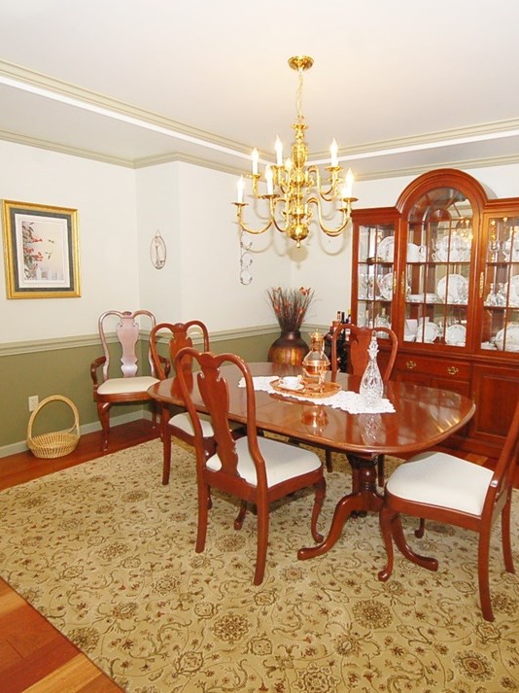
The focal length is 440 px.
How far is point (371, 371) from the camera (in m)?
2.218
